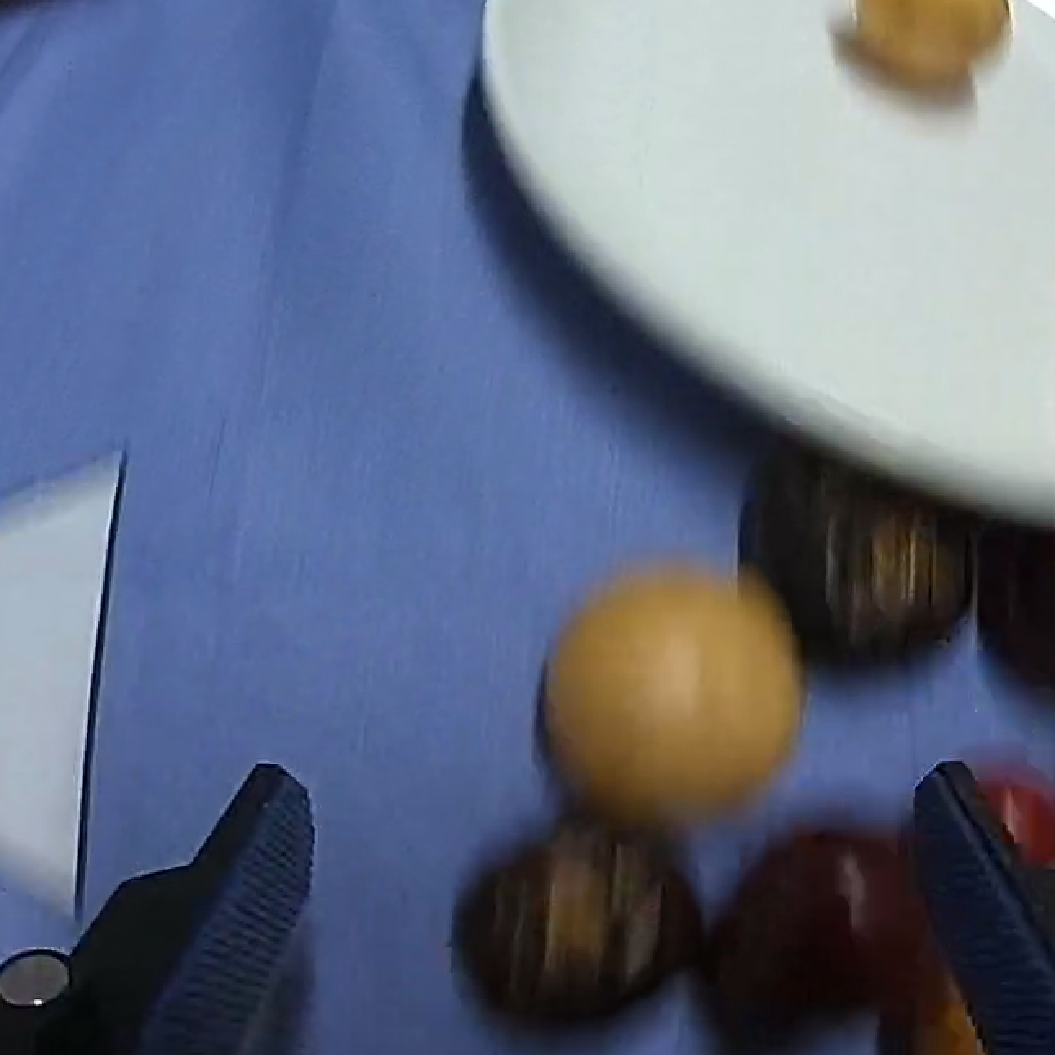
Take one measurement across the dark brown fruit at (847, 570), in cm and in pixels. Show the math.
Actual size ≈ 4.7 cm
Edge pixels: (740, 529), (964, 615)
Apparent size = sqrt((964 - 740)^2 + (615 - 529)^2) = 240 px
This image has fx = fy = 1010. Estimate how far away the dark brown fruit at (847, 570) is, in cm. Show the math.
Depth = focal length * actual size / apparent size = 1010 * 4.7 / 240 = 19.8 cm
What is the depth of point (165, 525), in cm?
19.2
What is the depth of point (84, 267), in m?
0.217
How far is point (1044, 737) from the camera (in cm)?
19.5
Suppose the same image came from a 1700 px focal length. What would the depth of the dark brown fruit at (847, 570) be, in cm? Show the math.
Depth = focal length * actual size / apparent size = 1700 * 4.7 / 240 = 33.3 cm
